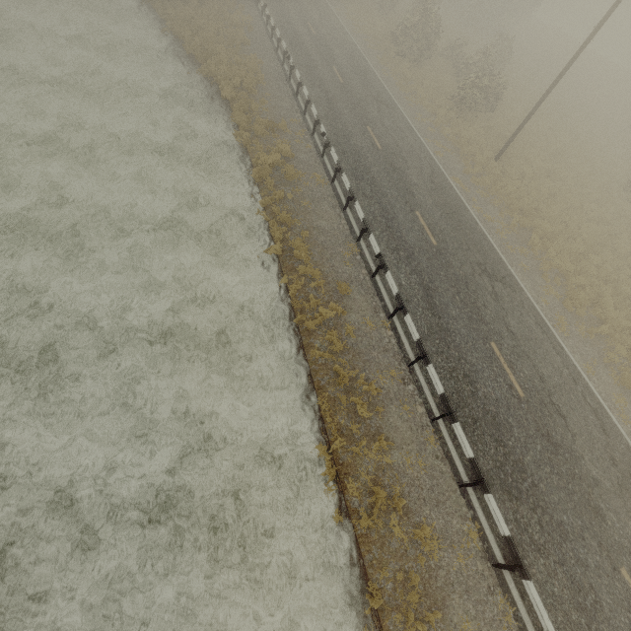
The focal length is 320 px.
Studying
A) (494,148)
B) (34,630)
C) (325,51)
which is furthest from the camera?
(325,51)

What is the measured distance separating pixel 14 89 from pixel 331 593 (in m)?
25.0

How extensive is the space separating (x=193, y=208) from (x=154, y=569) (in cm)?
1274

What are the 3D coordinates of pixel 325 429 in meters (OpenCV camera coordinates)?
(0.33, 3.60, 9.96)

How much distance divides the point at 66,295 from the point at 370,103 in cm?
2076

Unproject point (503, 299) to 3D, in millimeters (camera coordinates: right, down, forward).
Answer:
(8348, -723, 14023)

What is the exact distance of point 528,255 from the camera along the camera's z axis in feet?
54.0

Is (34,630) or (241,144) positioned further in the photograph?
(241,144)

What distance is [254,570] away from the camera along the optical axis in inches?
320

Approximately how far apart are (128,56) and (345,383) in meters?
23.4

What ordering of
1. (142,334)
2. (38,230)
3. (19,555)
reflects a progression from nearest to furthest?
1. (19,555)
2. (142,334)
3. (38,230)

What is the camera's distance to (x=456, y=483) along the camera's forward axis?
9.70 m

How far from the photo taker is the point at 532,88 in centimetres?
2958

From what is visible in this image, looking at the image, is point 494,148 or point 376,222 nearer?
point 376,222

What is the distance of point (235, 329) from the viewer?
11.4 meters

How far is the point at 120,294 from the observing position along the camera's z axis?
11.3 m

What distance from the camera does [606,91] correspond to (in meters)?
34.3

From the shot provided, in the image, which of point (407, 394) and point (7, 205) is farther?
point (7, 205)

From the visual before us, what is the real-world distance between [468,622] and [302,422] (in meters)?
6.47

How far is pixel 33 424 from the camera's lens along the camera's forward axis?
28.7ft

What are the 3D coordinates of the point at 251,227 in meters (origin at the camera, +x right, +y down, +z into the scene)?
(-2.82, -3.92, 14.01)

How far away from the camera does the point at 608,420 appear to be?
1194 centimetres
